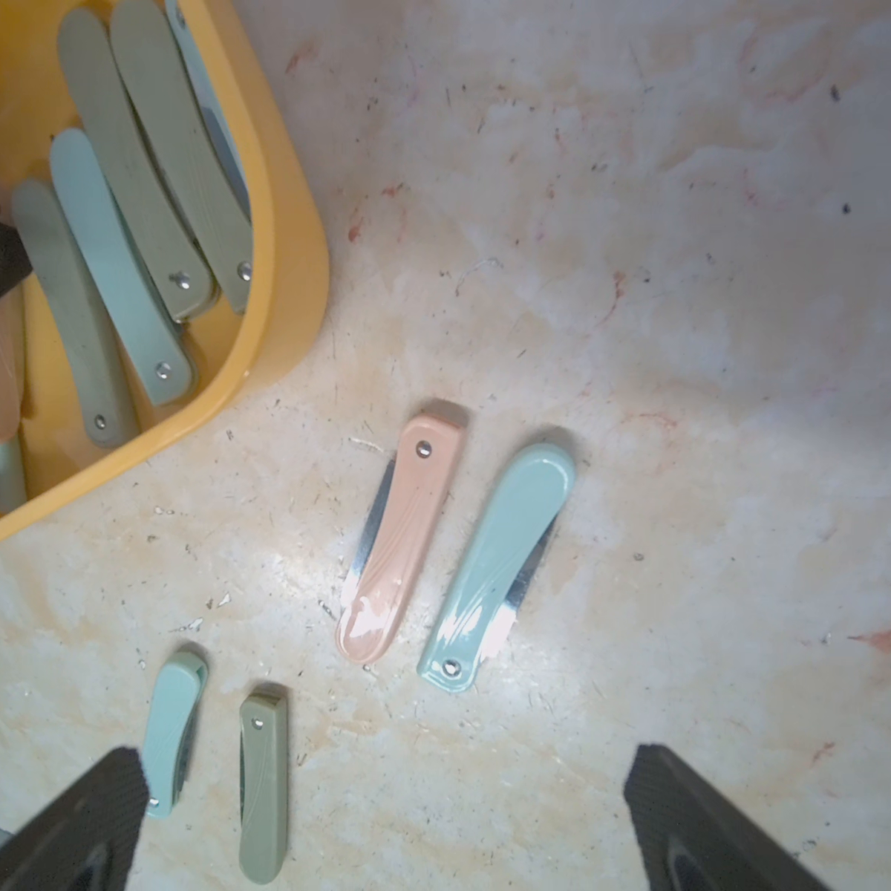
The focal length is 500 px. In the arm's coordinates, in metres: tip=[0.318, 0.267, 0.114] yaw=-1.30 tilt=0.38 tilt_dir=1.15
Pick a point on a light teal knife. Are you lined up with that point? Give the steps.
Light teal knife: at (507, 543)
Going straight down, the gripper lands at: (469, 563)
Offset right in the picture: about 0.014 m
Offset up in the picture: about 0.009 m
Picture right, in the arm's axes = (cos(yaw), sin(yaw)) = (cos(-1.30), sin(-1.30)) = (0.267, -0.964)
Picture up, in the arm's axes = (-sin(yaw), cos(yaw)) = (0.964, 0.267)
Move = offset right * picture right + offset up * picture up = 0.014 * (0.267, -0.964) + 0.009 * (0.964, 0.267) = (0.012, -0.011) m
Goal = tip + move = (0.318, 0.267) + (0.012, -0.011) = (0.330, 0.256) m
Length of the move = sqrt(0.012^2 + (-0.011)^2) = 0.016 m
Lined up (within 0.02 m)? 0.016 < 0.02, so yes
